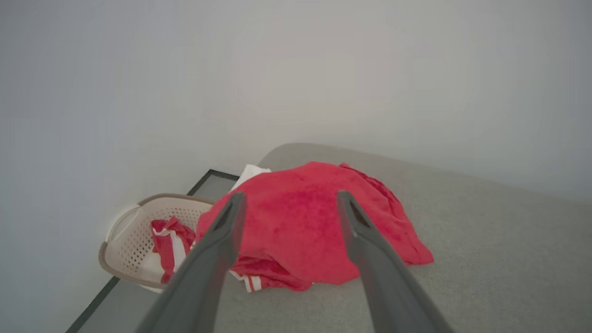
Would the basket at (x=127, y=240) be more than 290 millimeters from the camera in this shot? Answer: yes
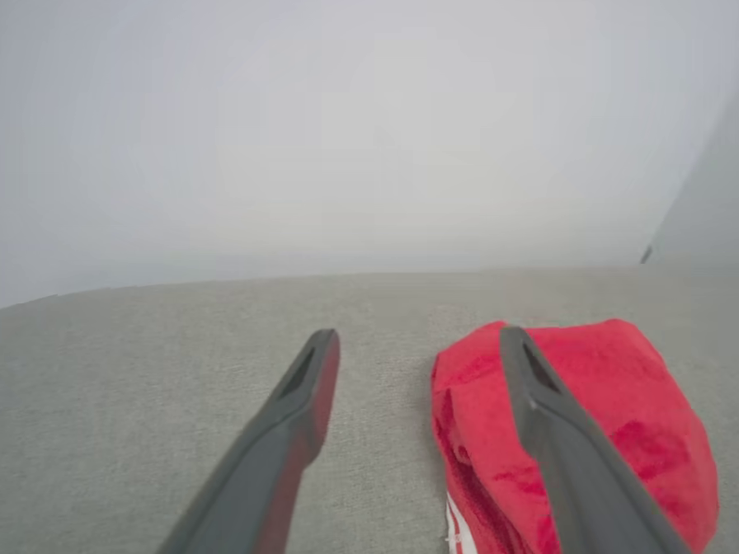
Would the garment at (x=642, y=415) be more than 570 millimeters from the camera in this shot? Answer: no
